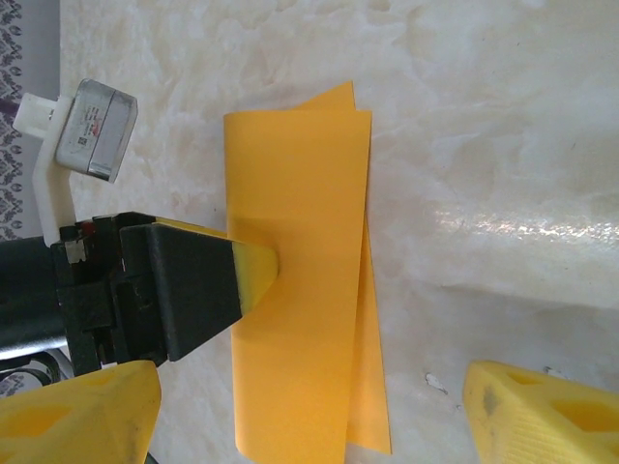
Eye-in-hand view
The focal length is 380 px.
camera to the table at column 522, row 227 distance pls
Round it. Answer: ~6 in.
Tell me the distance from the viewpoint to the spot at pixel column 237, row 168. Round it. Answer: ~9 in.
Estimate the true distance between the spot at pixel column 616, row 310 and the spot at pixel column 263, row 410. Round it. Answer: ~7 in.
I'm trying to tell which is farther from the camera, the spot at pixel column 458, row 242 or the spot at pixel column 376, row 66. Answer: The spot at pixel column 376, row 66.
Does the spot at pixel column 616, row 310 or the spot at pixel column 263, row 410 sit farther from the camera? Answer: The spot at pixel column 263, row 410.
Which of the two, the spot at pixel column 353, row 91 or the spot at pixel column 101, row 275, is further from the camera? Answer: The spot at pixel column 353, row 91.
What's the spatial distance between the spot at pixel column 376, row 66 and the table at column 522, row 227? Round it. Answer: ~4 in.
